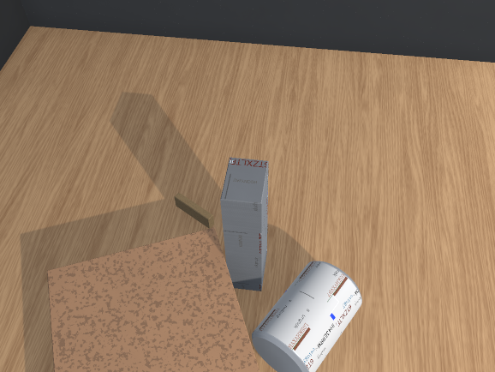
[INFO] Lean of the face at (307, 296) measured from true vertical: 79 degrees
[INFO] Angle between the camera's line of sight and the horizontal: 52 degrees
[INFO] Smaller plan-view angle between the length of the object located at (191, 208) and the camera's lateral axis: 39 degrees
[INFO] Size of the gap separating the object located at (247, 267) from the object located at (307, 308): 3 cm
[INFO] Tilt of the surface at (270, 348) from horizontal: 90 degrees
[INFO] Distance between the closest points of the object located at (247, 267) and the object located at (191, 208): 5 cm
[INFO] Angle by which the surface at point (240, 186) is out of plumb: 90 degrees
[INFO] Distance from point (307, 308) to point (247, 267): 9 cm
